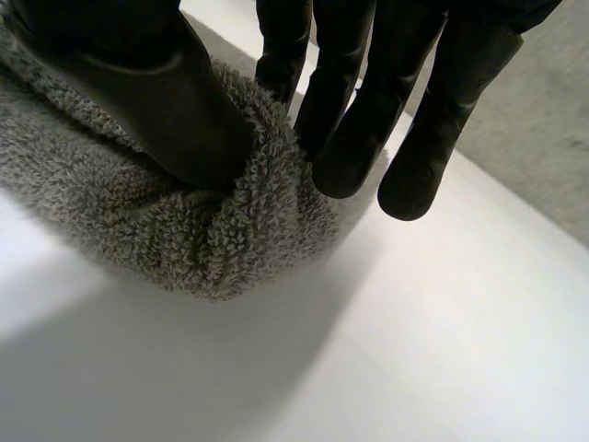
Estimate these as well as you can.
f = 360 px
distance between point x=518, y=148 and point x=572, y=159 (centimetres): 7.3
point x=547, y=187 z-depth (centimetres): 55.9
camera range to point x=572, y=159 (centimetres): 53.3
point x=522, y=253 compared to point x=554, y=252, nearer: point x=522, y=253
d(point x=556, y=216, point x=547, y=187) (centimetres): 5.0
point x=518, y=148 observed depth (centimetres): 56.3
point x=556, y=216 depth (from camera) (centimetres): 56.5
